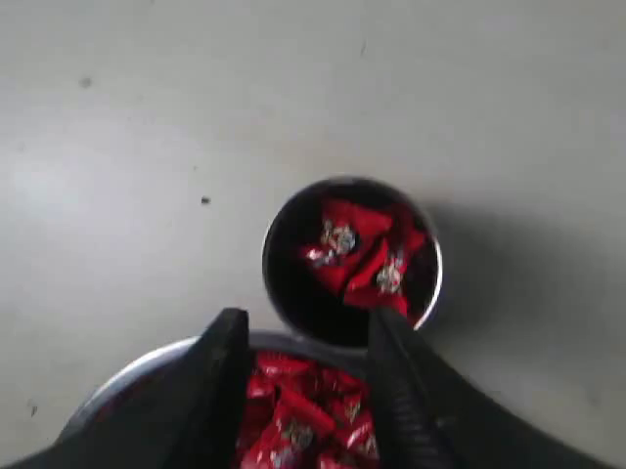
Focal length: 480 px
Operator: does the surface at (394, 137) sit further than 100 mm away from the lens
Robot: yes
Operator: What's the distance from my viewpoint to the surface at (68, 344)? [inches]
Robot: 10.9 in
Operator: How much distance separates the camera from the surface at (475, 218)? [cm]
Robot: 23.5 cm
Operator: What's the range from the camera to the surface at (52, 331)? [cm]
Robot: 28.0 cm
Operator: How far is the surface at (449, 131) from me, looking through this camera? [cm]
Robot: 24.2 cm
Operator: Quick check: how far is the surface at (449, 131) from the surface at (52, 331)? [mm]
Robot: 247 mm
